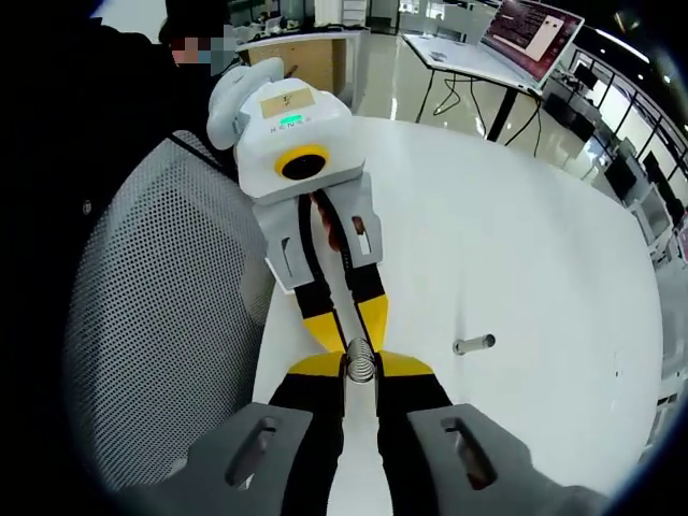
farther from camera (the spot at pixel (492, 398) vs the spot at pixel (177, 143)) = spot at pixel (492, 398)
depth to the spot at pixel (300, 276) (cm) = 14.9
camera depth of the spot at pixel (414, 227) (cm) = 26.9
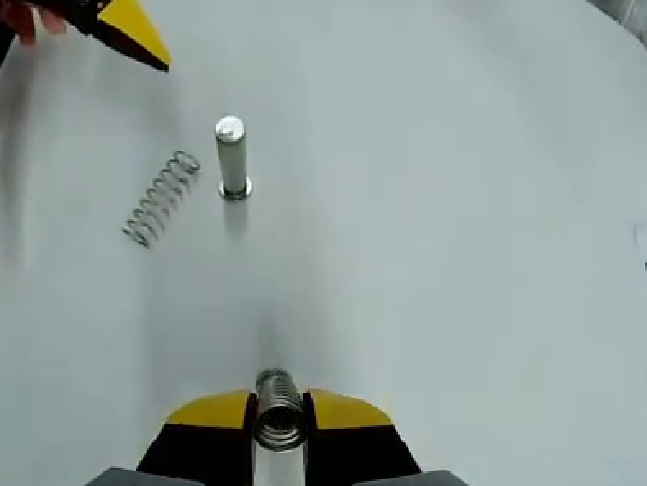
farther from camera (the spot at pixel (113, 189) vs the spot at pixel (529, 287)) = spot at pixel (529, 287)
depth to the spot at pixel (107, 313) (cm) = 14.3
camera depth of the spot at pixel (248, 210) (cm) = 17.1
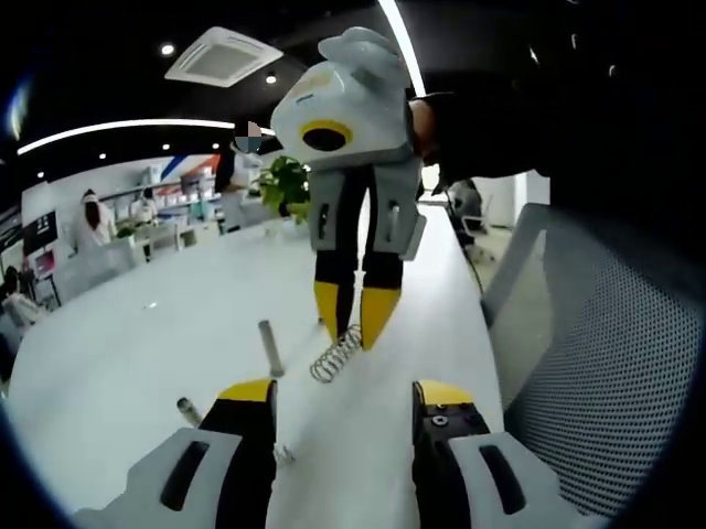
farther from camera (the spot at pixel (211, 165) vs the spot at pixel (301, 251)) = spot at pixel (211, 165)
depth to the spot at pixel (196, 176) (cm) = 303.3
camera depth of the spot at pixel (523, 353) (cm) = 18.9
